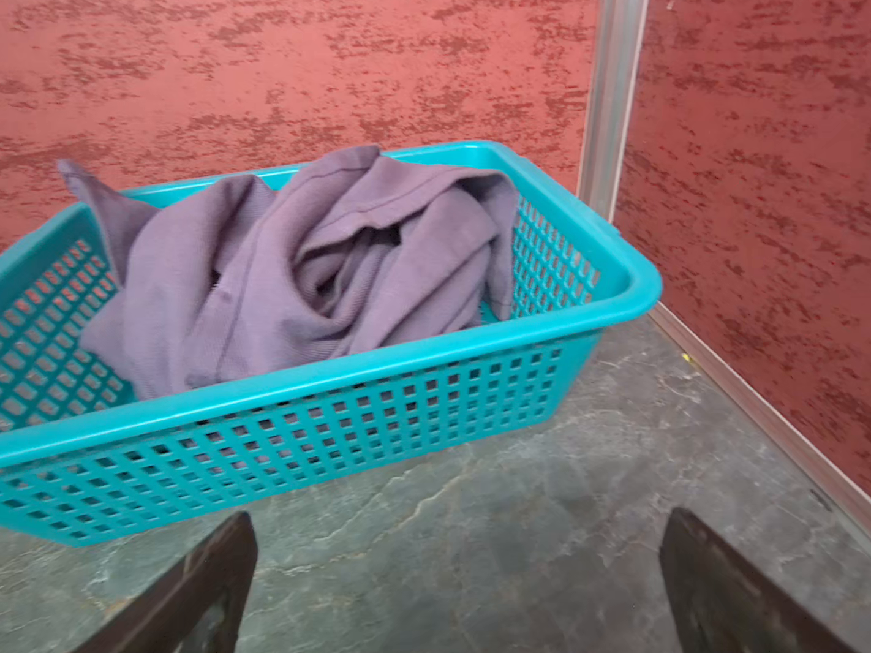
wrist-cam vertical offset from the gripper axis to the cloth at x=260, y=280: up 0.3 centimeters
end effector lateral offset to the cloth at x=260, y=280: left 9.4 centimeters
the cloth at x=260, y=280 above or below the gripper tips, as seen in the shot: above
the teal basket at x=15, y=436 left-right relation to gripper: left
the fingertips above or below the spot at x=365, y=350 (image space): below
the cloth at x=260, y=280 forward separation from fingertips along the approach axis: 13.1 centimeters
